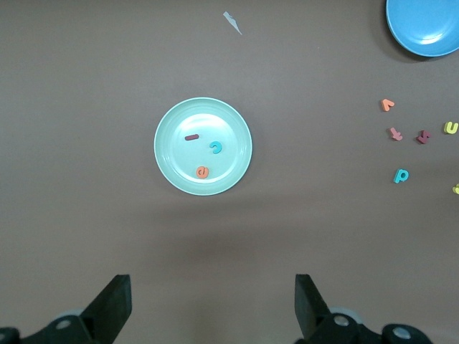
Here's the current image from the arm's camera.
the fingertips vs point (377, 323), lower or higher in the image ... higher
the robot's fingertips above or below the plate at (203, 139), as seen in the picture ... below
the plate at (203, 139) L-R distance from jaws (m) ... left: 0.050
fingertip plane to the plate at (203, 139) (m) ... 0.426
